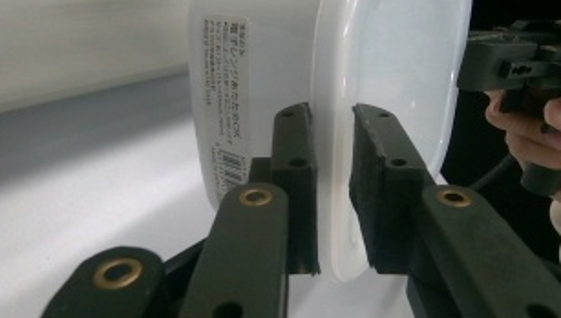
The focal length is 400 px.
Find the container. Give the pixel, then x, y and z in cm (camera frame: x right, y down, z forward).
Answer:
[338, 66], at (1.7, -2.7, 11.3)

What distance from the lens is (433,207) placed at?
73 mm

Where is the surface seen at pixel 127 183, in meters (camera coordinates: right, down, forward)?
(-0.101, 0.016, 0.269)

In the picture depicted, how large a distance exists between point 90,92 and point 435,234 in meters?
0.27

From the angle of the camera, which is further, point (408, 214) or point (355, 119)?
point (355, 119)

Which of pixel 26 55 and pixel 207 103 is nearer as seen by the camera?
pixel 207 103

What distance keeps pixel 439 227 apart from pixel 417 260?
0.67 inches

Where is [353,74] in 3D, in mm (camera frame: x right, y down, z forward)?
(22, -25, 117)

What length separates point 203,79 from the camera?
167mm

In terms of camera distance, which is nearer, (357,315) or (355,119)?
(355,119)

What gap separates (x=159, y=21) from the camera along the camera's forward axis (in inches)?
13.07

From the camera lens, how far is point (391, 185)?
81 mm

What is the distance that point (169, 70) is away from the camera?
0.32m

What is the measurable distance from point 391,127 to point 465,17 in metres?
0.12

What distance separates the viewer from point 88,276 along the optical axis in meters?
0.06

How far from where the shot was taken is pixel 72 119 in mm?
265

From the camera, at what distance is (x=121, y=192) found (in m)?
0.26

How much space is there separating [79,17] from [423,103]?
24.3 centimetres
